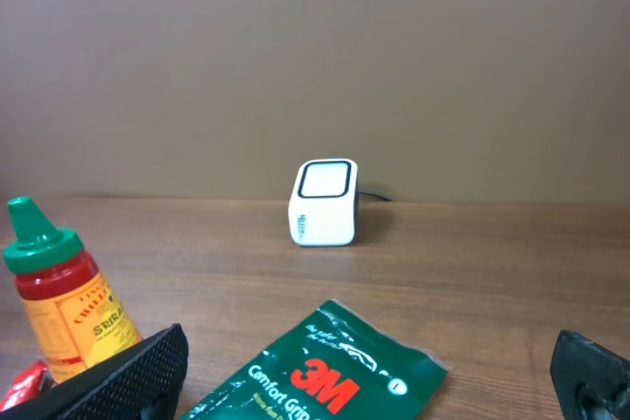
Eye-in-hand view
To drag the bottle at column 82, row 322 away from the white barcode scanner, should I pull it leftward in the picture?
yes
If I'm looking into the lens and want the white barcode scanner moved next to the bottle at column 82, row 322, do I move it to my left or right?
right
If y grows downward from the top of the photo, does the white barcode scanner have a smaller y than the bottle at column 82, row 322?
yes
